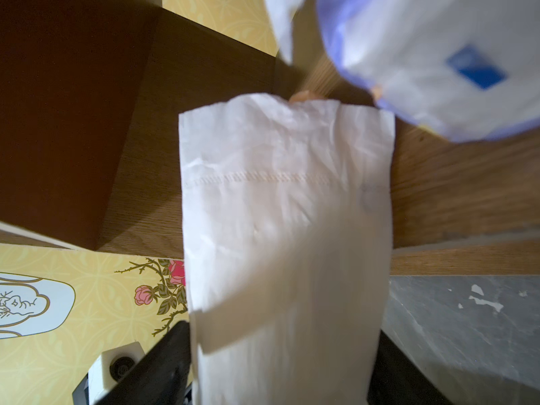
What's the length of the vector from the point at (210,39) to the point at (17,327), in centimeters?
69.9 cm
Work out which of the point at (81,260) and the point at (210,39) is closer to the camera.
the point at (210,39)
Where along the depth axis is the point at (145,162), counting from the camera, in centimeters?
21.8 cm
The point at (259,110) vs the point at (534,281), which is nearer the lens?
the point at (259,110)
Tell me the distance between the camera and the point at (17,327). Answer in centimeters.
50.6 cm
